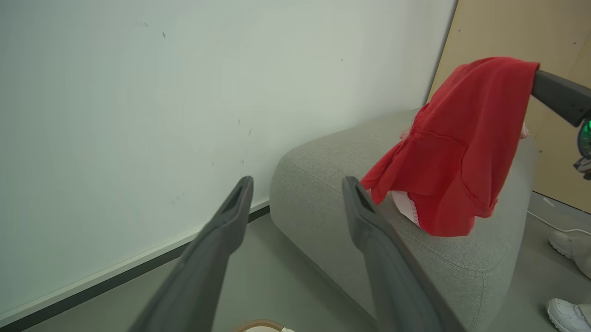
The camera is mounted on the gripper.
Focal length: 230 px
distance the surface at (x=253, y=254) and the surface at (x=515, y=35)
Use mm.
1500 mm
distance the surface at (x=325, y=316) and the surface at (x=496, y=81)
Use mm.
595 mm
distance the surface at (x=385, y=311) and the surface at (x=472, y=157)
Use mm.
277 mm
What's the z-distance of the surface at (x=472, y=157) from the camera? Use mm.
267 mm
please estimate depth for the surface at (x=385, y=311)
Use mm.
73 mm
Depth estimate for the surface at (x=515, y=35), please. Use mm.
969 mm
